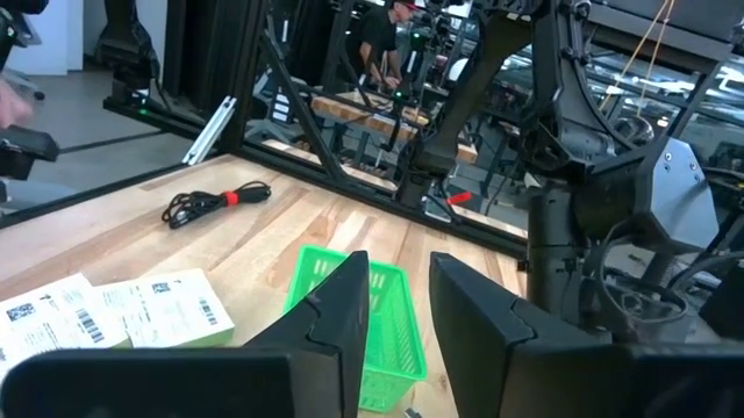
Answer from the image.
Moving straight along its axis, the tool tip reaches the level of the green bin near (393, 354) after 0.173 metres.
In the gripper frame, the vertical correction needed to align with the green bin near (393, 354) is 0.187 metres down.
